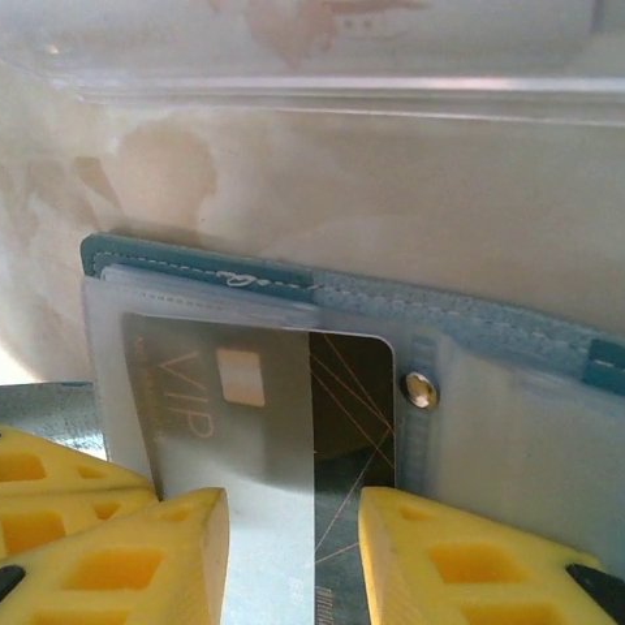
> Sweeping your eyes across the image from left to right, which do you reach first, the dark card located at (352, 405) or the pale card located at (203, 392)?
A: the pale card
B: the dark card
A
> Imagine a barrier running down the right edge of the frame. Which would be nearer to it sideways, the pale card located at (203, 392) or the dark card located at (352, 405)?
A: the dark card
B: the pale card
A
> To slide the round metal snap located at (417, 388) toward the centre of the photo, which side of it should I push, right or left?
A: left
B: right
B
